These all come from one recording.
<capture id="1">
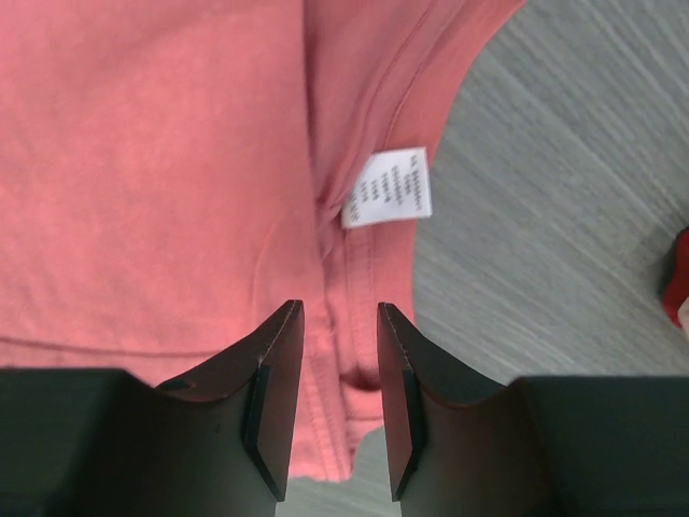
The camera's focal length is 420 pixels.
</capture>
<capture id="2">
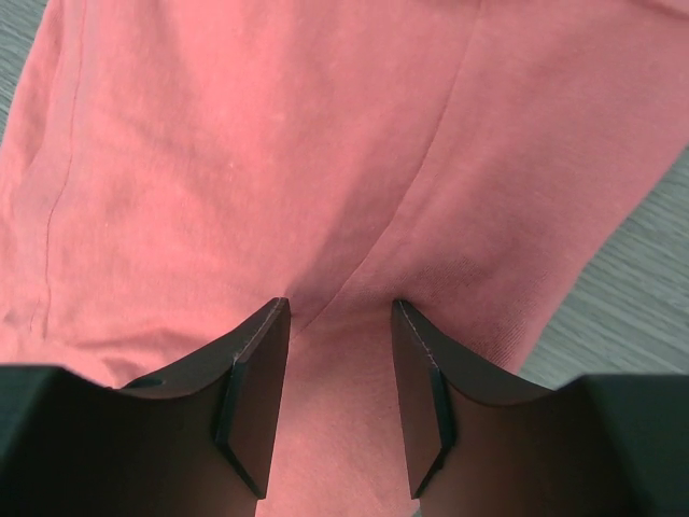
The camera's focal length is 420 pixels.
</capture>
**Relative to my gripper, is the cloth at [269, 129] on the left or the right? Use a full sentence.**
To line up with the cloth at [269, 129], the gripper must shift left.

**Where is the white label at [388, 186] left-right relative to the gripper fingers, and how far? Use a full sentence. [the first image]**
The sideways correction needed to align the end effector with the white label at [388, 186] is 0.019 m to the right.

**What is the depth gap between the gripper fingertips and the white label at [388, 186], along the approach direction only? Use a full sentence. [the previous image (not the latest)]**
Looking down the gripper's axis, the fingertips are behind the white label at [388, 186] by 0.043 m.

